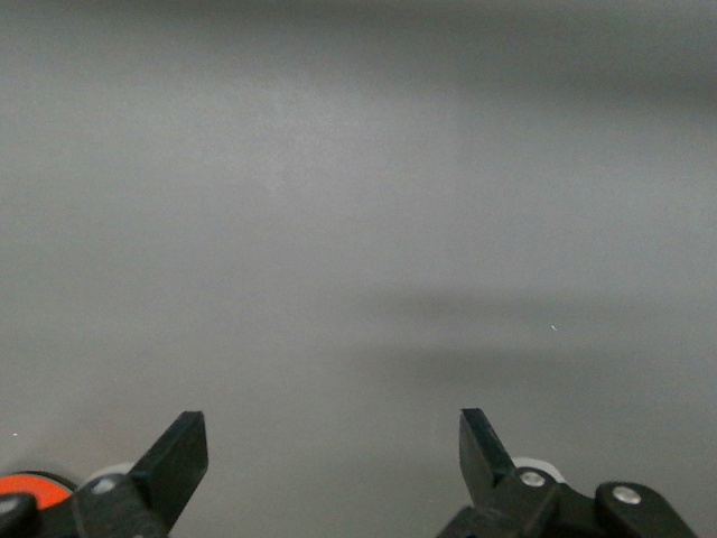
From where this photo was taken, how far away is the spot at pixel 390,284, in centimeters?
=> approx. 53.2 centimeters
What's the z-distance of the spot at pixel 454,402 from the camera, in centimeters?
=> approx. 55.5 centimeters
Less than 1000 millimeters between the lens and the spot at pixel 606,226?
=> yes
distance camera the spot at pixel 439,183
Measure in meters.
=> approx. 0.511 meters
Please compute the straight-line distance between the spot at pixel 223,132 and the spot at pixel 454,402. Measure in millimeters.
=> approx. 437 millimeters
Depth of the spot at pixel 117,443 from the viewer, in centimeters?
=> approx. 58.2 centimeters
